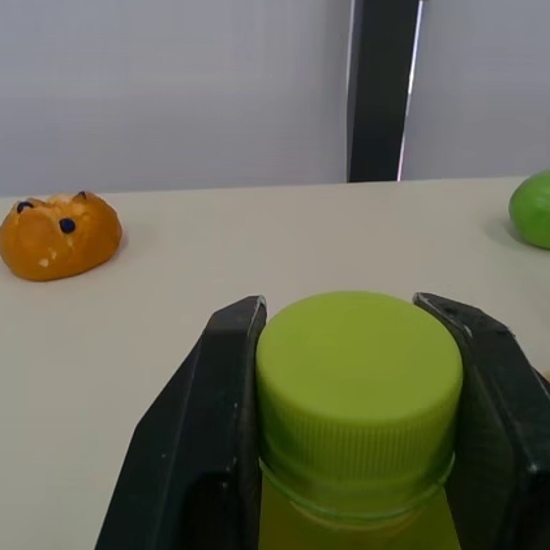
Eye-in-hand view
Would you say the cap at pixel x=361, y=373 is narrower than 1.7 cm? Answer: no
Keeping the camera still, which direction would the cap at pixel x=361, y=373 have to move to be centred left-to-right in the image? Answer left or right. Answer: left
